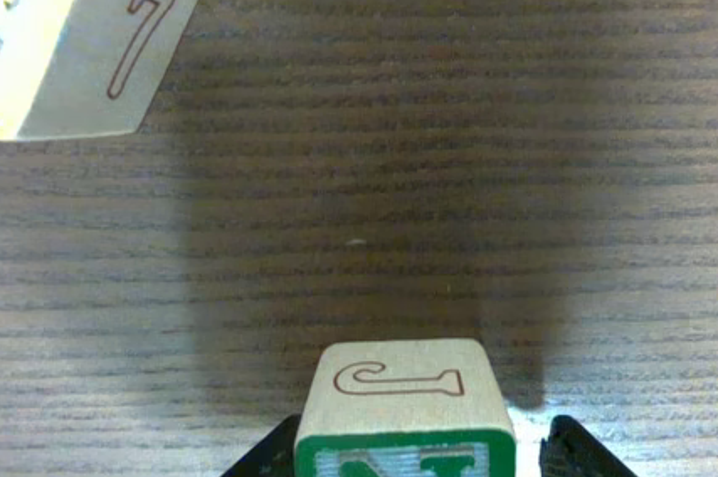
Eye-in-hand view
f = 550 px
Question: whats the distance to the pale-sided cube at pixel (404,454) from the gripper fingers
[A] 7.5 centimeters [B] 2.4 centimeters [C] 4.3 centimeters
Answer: [B]

